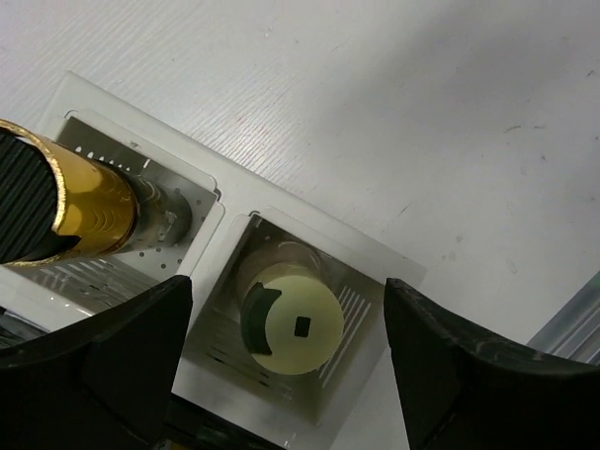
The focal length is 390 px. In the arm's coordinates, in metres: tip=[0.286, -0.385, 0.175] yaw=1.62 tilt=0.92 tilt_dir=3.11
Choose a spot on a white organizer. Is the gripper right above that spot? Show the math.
White organizer: pixel (300, 412)
Going straight down, the gripper lands at: (286, 284)
Gap right in the image ≈ 0.009 m
Gap up in the image ≈ -0.063 m
Image right, in the arm's axes = (cos(yaw), sin(yaw)) = (cos(1.62), sin(1.62)) = (-0.049, 0.999)
Image up, in the arm's axes = (-sin(yaw), cos(yaw)) = (-0.999, -0.049)
Move = gap right × image right + gap up × image up = 0.009 × (-0.049, 0.999) + (-0.063) × (-0.999, -0.049) = (0.062, 0.012) m
Target = tip + move = (0.286, -0.385) + (0.062, 0.012) = (0.348, -0.373) m
Distance to move = √(0.062² + 0.012²) = 0.063 m
Lined up (within 0.02 m)? 0.063 ≥ 0.02, so no
